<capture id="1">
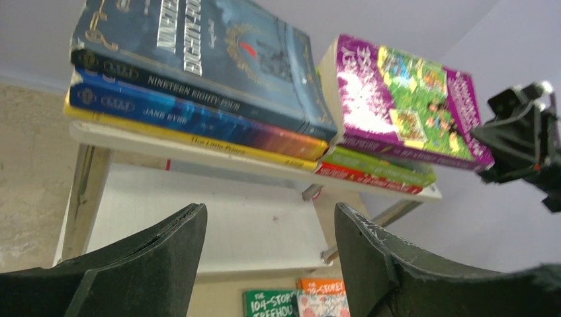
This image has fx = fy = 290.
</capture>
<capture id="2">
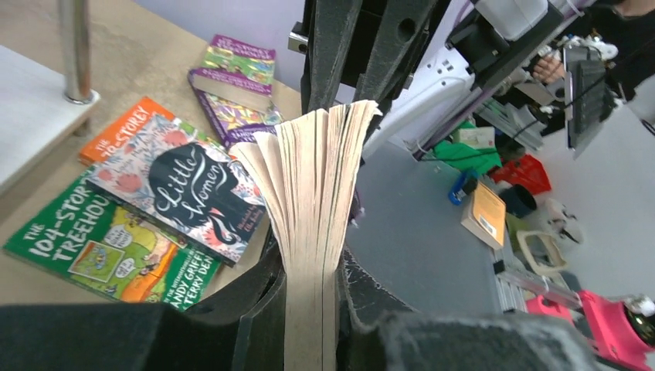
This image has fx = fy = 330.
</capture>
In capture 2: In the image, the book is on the left.
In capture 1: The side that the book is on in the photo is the right.
